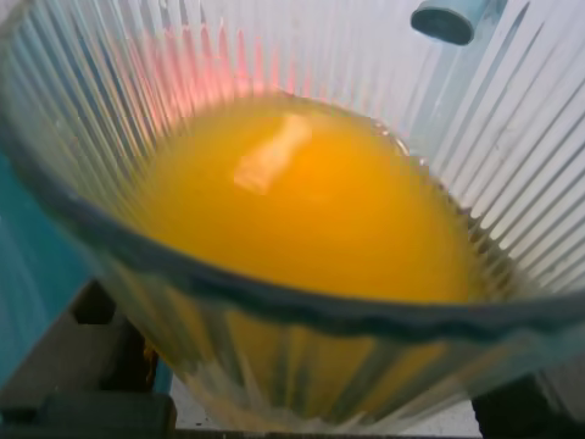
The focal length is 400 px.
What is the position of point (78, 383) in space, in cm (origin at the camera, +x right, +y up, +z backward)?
(-3.6, -2.8, -6.4)

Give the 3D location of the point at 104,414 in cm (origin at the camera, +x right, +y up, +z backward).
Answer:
(-2.9, -3.0, -5.8)

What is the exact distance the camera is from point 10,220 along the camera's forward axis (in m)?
0.20

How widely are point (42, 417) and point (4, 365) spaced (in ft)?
0.51

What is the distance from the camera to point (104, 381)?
6.6 cm

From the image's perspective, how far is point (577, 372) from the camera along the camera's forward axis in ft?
0.23

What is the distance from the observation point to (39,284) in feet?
0.63

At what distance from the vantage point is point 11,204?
0.20 m

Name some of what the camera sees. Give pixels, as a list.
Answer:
- cup (517, 171)
- liquid (297, 209)

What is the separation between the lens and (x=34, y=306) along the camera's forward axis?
0.19m

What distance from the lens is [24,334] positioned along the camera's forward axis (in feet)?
0.60

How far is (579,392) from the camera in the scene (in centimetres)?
6.8
